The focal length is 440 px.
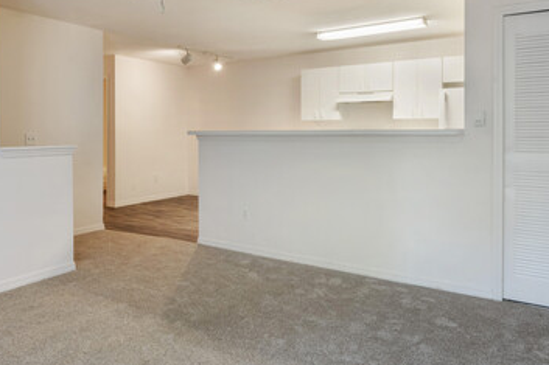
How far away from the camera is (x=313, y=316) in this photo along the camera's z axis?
2897mm

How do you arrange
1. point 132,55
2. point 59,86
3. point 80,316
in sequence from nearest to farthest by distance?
point 80,316, point 59,86, point 132,55

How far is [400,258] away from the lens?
360 centimetres

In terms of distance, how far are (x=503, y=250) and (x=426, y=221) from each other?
1.74 ft

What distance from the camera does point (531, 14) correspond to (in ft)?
9.85

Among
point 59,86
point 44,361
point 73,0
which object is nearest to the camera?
point 44,361

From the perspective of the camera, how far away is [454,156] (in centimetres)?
333

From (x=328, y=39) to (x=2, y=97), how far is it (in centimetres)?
371

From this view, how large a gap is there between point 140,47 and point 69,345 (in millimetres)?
4601

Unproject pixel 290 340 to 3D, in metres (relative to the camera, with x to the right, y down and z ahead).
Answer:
(0.08, 0.88, 2.55)

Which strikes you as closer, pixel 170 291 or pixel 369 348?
pixel 369 348

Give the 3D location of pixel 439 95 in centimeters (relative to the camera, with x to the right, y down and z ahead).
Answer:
(194, -105, 533)

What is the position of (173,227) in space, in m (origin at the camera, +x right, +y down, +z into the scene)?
(-1.25, 0.53, 5.37)

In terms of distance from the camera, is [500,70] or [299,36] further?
[299,36]

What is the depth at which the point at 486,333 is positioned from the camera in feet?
8.90

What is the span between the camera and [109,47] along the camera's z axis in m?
6.01

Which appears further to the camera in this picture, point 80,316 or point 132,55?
point 132,55

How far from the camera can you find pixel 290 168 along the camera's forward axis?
161 inches

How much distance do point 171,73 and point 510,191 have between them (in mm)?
5837

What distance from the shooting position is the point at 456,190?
3.35 m

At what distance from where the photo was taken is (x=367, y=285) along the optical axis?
350cm

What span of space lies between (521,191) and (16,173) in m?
3.65

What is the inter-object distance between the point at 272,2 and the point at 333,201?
1.90 meters
